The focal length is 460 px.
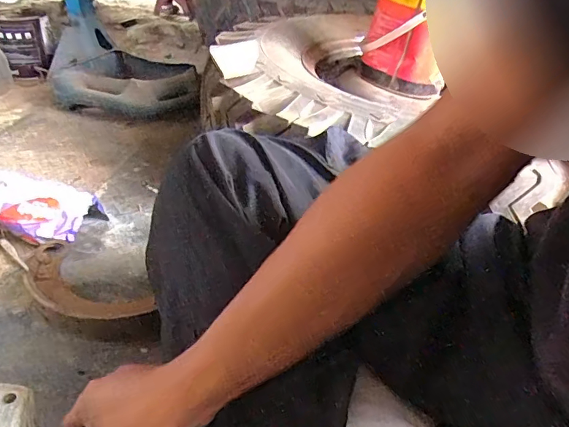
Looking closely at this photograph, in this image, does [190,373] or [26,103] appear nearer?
[190,373]

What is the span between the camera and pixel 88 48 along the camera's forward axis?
4.256ft

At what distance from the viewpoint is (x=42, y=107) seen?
41.71 inches

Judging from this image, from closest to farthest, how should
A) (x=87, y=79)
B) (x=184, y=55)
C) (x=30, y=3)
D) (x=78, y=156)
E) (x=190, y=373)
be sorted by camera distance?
(x=190, y=373), (x=78, y=156), (x=87, y=79), (x=184, y=55), (x=30, y=3)

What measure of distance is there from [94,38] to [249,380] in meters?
1.215

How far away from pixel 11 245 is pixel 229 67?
0.435 meters

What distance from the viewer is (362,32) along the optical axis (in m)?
1.004

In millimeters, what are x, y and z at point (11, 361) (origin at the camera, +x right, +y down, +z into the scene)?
(-299, 163, 505)

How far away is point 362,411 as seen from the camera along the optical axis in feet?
1.193

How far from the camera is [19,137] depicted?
3.029 feet

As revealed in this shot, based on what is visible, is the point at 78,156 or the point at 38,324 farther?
the point at 78,156

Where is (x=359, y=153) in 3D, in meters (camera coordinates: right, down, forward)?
(0.078, -0.062, 0.483)

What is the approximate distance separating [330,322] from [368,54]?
59.2 centimetres

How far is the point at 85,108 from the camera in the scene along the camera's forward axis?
1025 millimetres

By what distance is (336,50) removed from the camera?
37.78 inches

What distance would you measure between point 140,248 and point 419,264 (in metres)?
0.458

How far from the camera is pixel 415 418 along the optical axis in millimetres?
371

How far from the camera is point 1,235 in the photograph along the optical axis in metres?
0.647

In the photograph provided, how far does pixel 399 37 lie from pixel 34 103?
33.94 inches

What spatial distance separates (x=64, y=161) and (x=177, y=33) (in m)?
0.815

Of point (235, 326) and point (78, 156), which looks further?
point (78, 156)

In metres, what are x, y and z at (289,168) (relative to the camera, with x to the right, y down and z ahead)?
(0.005, -0.042, 0.435)

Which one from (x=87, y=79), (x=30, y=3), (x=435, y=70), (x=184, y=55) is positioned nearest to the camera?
(x=435, y=70)
